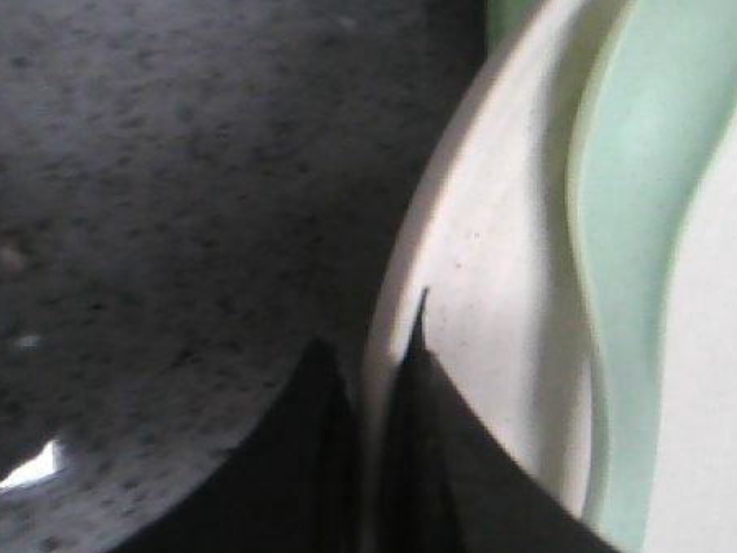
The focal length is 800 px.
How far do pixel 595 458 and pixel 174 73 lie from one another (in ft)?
0.40

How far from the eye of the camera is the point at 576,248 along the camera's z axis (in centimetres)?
15.9

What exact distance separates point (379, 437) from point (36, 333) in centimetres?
8.0

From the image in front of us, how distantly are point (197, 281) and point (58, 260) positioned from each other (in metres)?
0.03

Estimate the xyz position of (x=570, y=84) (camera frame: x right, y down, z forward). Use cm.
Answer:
(3.8, -3.6, 15.1)

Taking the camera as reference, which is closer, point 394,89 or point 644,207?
point 644,207

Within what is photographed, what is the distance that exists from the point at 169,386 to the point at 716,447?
12.8 cm

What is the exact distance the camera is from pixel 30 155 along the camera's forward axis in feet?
0.51

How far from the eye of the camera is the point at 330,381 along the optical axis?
0.11 metres

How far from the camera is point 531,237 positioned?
152 mm

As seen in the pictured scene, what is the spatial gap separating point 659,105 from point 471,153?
0.195ft

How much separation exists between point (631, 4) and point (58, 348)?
12.9 centimetres

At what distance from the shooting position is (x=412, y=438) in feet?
0.34

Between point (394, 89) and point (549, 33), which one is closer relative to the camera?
point (549, 33)

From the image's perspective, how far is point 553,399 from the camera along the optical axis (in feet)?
0.54

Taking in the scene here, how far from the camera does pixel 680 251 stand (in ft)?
0.59

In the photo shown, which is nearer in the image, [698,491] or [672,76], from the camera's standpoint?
[672,76]

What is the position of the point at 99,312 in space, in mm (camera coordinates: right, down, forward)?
(-55, 7, 166)

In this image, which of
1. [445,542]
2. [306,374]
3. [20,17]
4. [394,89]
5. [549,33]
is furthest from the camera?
[394,89]

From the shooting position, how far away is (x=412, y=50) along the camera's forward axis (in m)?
0.21

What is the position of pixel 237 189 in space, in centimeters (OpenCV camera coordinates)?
(-3.0, -2.0, 18.2)

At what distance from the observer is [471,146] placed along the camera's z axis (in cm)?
12.3

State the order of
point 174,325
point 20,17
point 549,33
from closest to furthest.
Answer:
point 549,33, point 20,17, point 174,325
